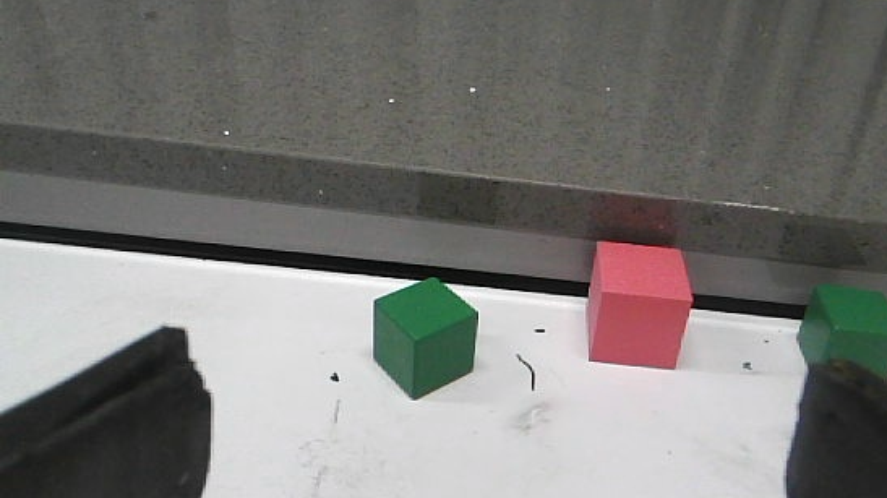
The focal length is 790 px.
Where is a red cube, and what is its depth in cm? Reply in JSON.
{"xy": [639, 302], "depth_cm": 50.9}
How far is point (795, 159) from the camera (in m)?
0.619
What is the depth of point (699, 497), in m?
0.452
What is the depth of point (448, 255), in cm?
59.2
